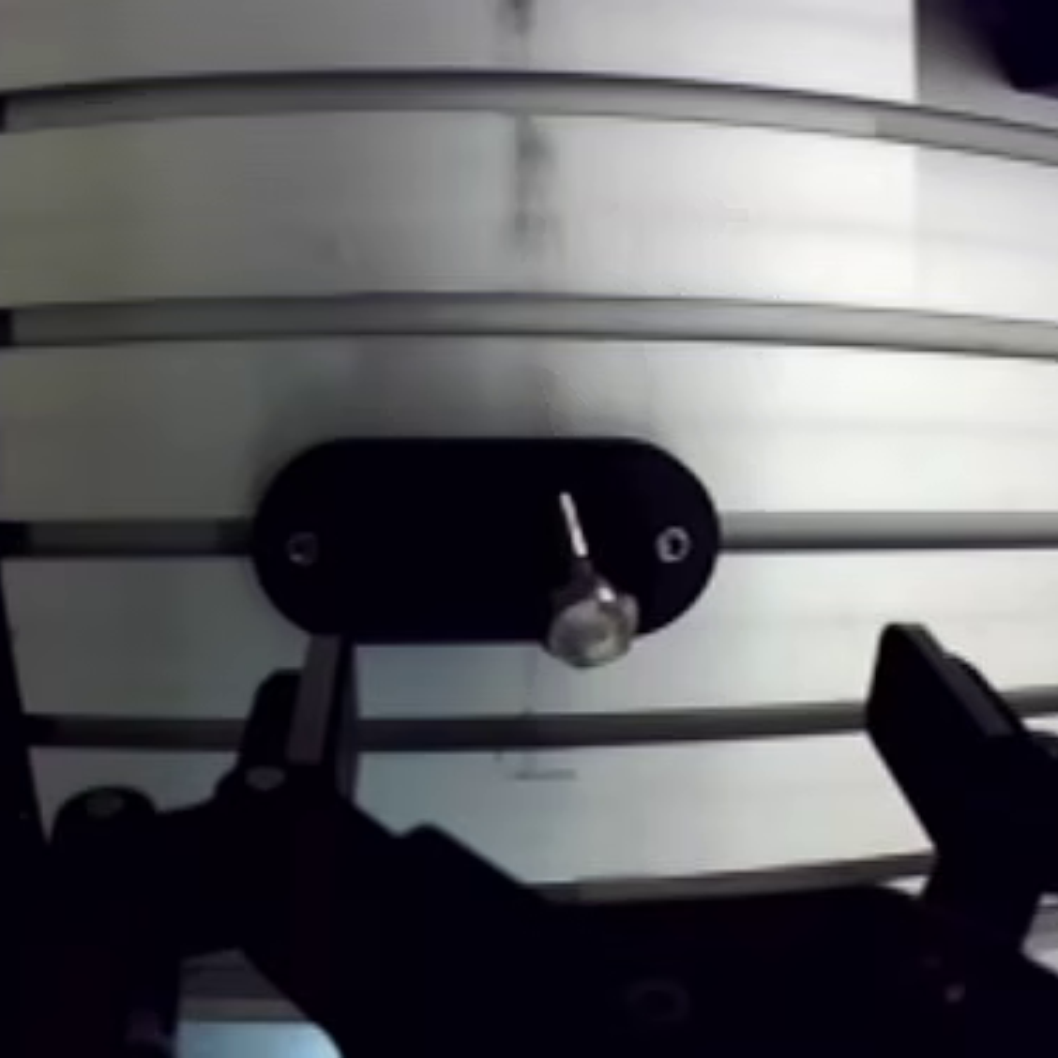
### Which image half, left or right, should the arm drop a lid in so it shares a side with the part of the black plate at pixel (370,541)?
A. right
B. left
B. left

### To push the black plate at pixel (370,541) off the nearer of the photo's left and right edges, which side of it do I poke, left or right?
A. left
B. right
B. right

